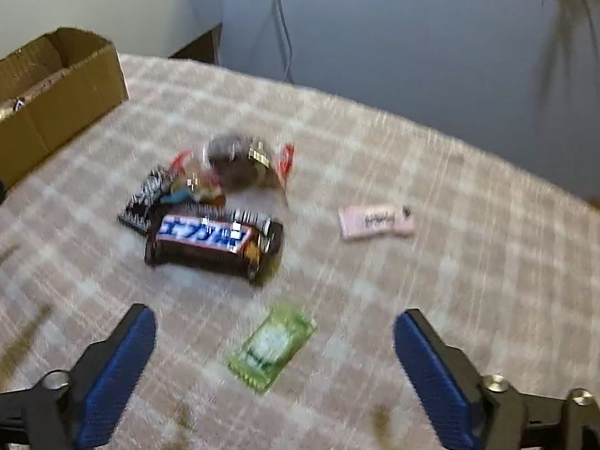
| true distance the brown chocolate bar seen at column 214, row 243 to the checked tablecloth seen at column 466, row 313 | 16 centimetres. |
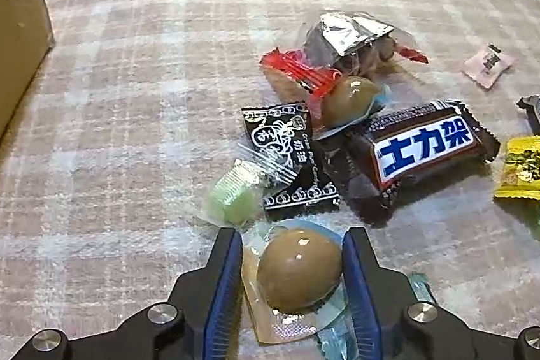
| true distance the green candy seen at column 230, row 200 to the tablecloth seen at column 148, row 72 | 9 centimetres. |
